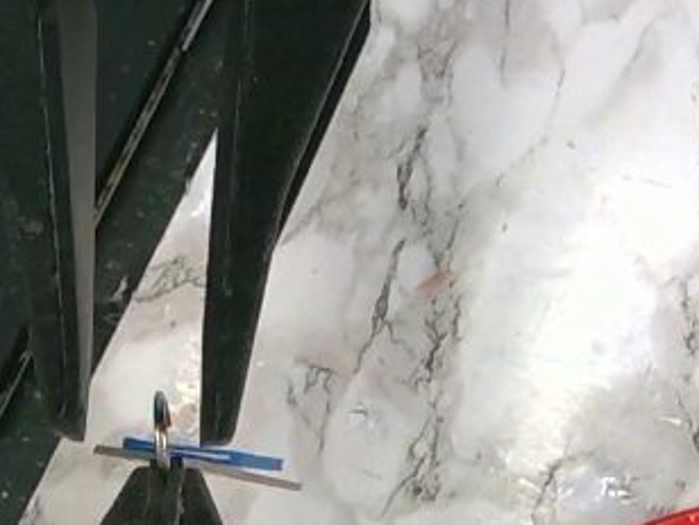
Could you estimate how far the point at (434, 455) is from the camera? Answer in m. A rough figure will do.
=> 0.28 meters
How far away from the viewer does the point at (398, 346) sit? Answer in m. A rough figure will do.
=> 0.29 meters
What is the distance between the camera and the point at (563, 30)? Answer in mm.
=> 330 millimeters
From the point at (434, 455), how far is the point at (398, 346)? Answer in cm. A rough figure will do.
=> 4 centimeters
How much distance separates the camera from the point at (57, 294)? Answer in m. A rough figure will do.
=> 0.12 meters
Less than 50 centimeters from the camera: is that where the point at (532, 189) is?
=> yes
